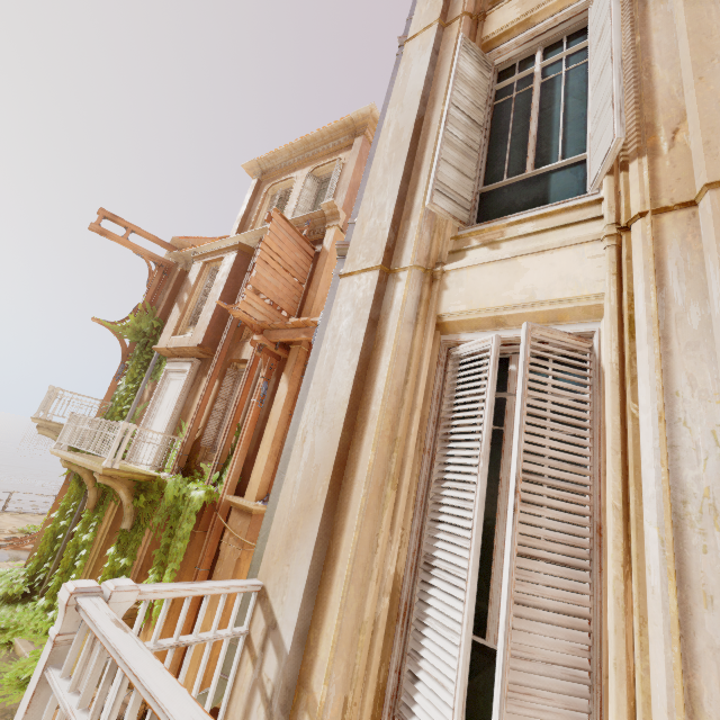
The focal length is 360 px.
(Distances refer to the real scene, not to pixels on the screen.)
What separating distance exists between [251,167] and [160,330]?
764 centimetres

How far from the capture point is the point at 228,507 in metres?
8.55

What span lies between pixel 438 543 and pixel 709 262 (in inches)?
90.6

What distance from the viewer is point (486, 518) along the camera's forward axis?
2.53 metres

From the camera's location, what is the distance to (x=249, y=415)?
9.22 metres

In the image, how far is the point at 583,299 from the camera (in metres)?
2.46

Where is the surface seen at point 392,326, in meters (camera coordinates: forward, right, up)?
(3.16, 0.28, 0.29)

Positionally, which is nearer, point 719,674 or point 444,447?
point 719,674

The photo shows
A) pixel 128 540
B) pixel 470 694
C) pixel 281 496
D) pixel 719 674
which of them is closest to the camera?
pixel 719 674

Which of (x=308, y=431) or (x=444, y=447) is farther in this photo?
(x=308, y=431)

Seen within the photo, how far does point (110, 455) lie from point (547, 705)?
9.97 metres

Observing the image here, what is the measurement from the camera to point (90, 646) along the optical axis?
5.53 feet

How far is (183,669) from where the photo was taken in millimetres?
2297

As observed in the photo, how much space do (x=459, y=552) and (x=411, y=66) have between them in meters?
5.52

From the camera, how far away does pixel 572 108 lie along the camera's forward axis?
11.6 feet

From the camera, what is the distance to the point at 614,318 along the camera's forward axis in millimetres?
2256

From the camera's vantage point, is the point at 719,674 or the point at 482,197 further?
the point at 482,197

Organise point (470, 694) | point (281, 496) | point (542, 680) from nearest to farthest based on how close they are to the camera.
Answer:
point (542, 680) < point (470, 694) < point (281, 496)

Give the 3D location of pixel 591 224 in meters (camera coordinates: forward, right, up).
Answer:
(2.71, 1.74, 1.02)

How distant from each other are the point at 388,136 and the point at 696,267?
348 centimetres

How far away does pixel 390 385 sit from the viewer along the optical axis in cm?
291

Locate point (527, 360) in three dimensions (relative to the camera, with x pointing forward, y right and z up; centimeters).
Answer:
(232, 107, 0)

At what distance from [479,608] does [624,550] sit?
100 centimetres
